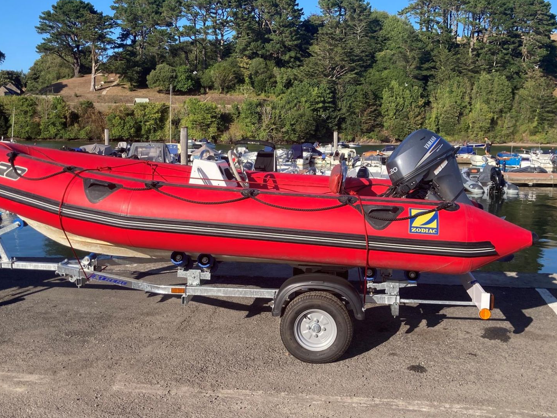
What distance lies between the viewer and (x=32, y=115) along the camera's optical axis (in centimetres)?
6184

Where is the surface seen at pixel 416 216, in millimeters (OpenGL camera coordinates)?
(1159, -60, -4658)

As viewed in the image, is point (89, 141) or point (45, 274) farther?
point (89, 141)

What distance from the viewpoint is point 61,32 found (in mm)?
76596

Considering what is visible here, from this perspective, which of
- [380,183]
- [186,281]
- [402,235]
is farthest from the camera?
[380,183]

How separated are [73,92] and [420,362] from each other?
75.0 meters

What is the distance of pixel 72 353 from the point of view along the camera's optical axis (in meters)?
4.63

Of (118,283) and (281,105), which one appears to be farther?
(281,105)

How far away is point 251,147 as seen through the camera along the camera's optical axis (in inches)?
1967

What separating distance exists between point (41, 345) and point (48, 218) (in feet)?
3.97

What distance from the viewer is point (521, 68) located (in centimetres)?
7846

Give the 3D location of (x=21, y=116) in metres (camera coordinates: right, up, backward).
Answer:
(-28.09, 10.07, -60.63)

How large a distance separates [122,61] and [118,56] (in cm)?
311

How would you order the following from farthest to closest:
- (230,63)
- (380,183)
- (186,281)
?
(230,63) → (380,183) → (186,281)

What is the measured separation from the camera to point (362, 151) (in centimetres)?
4995

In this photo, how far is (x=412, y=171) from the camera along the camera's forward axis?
550cm

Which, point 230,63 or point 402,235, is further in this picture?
point 230,63

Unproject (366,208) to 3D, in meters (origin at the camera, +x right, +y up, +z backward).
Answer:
(0.75, 0.00, -4.73)

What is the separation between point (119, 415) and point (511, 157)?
109 feet

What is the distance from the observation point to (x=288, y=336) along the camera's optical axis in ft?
14.8

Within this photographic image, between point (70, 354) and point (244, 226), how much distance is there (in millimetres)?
1777

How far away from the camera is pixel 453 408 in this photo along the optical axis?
151 inches

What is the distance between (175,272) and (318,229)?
273cm
